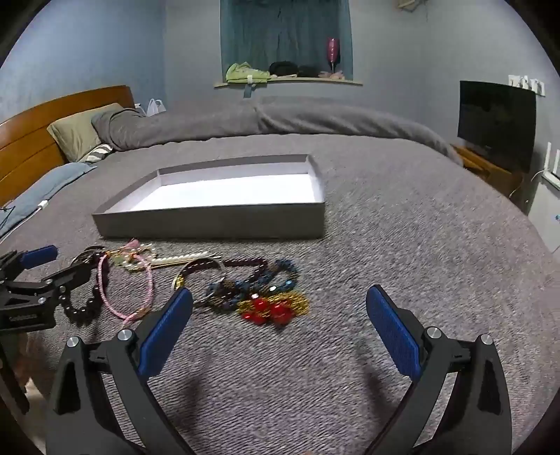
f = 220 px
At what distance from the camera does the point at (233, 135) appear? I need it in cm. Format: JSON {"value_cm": 78.2}
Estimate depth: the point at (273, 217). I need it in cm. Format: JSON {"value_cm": 19.1}
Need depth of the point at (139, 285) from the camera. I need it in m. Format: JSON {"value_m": 0.159}
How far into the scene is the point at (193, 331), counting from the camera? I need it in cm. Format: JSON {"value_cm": 13.5}
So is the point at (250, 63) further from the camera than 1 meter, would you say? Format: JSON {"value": true}
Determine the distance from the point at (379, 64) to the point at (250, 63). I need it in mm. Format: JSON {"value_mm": 1592}
